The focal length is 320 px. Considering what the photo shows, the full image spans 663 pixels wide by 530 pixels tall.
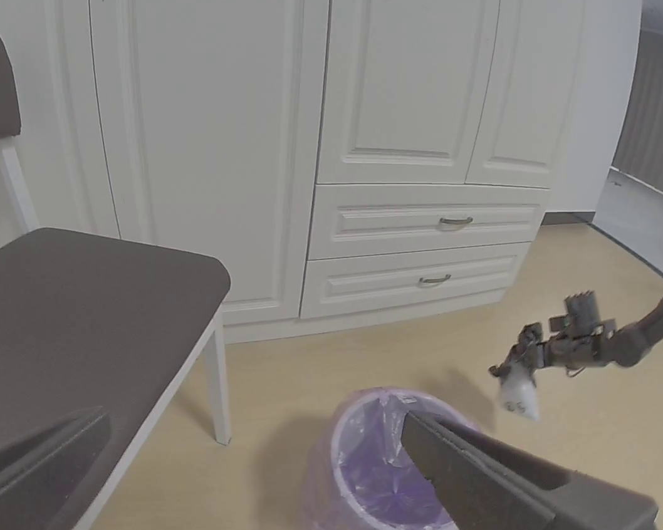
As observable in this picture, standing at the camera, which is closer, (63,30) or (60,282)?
(60,282)

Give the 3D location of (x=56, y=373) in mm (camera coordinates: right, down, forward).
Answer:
(-229, 97, 206)

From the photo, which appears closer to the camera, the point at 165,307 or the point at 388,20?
the point at 165,307

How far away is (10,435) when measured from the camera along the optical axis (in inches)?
5.97

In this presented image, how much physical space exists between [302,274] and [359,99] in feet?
1.32

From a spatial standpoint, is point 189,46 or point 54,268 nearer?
point 54,268

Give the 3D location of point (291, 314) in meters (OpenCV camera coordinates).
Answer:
(-0.100, 0.129, 0.830)

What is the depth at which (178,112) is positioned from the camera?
0.48 m

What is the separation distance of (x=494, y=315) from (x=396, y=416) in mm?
793

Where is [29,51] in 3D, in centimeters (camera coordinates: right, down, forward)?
(-46.3, -35.2, 31.0)

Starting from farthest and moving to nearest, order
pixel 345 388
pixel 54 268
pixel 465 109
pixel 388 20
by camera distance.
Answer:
pixel 345 388 → pixel 465 109 → pixel 388 20 → pixel 54 268

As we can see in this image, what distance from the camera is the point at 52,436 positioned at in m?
0.06

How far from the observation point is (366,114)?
0.61m

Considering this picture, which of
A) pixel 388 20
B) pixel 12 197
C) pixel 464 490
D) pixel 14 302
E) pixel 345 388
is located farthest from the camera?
pixel 345 388

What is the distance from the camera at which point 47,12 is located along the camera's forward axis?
0.29m

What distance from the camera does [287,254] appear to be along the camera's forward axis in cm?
72.3

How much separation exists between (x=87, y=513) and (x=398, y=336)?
2.910ft

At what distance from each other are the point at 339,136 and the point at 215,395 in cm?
53.0

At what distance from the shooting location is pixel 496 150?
2.572 feet

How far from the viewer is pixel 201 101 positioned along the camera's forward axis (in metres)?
0.48

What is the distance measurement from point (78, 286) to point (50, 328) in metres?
0.07

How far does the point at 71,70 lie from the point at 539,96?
3.430 feet

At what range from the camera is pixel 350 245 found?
0.77 meters
